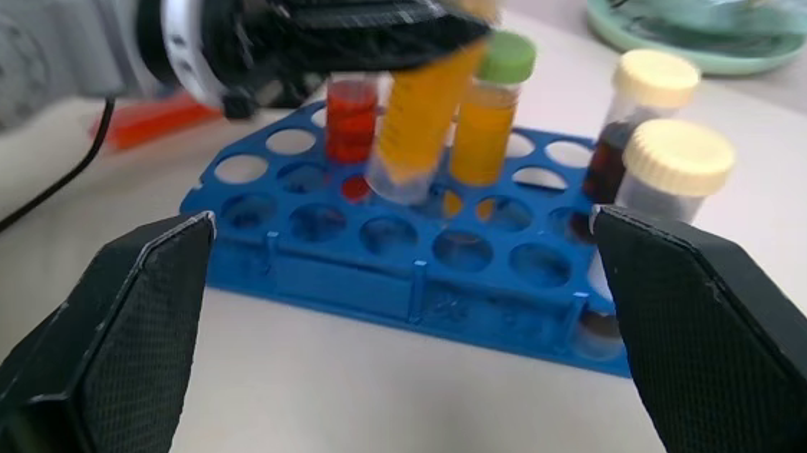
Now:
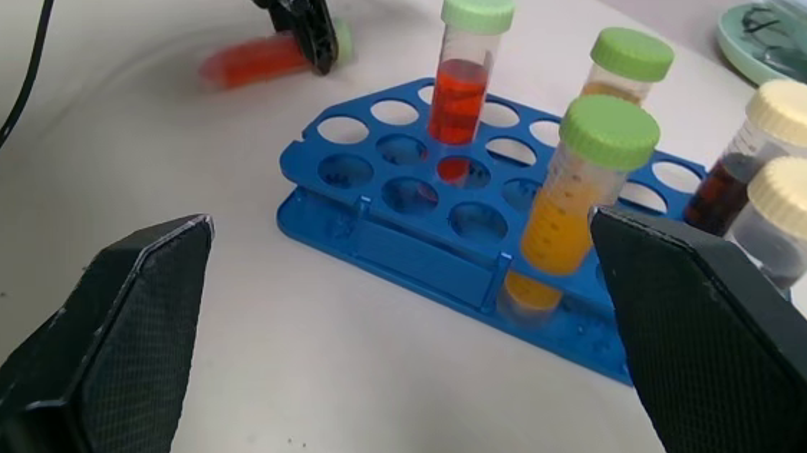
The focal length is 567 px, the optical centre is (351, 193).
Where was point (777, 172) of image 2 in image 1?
[646, 136]
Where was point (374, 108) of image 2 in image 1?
[269, 141]
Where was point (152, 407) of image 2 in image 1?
on the gripper
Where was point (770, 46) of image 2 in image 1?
[635, 17]
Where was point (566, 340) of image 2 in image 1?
[496, 333]
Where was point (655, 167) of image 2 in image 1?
[549, 148]
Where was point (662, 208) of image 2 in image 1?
[562, 186]
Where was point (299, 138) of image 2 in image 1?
[197, 185]
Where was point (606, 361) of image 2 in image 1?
[540, 346]
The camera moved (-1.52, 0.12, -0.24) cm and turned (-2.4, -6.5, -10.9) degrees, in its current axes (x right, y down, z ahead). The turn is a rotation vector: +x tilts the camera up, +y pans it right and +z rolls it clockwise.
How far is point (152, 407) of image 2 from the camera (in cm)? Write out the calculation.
Same point in image 1: it moves with the camera, so can't triangulate
Depth ≈ 7.2 cm
